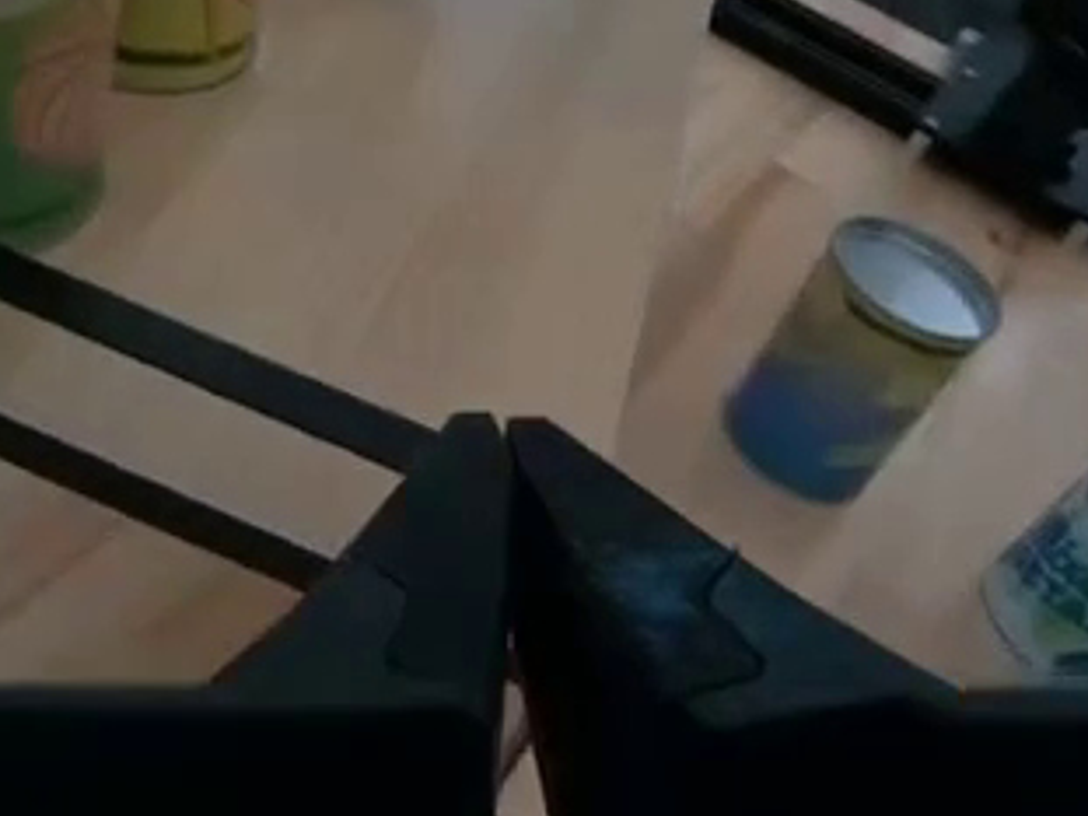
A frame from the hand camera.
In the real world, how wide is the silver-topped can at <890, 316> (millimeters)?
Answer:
60 millimeters wide.
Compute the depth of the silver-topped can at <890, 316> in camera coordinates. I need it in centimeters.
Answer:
It's about 40.6 centimeters away.
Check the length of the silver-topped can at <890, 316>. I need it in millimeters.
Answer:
112 millimeters end to end.
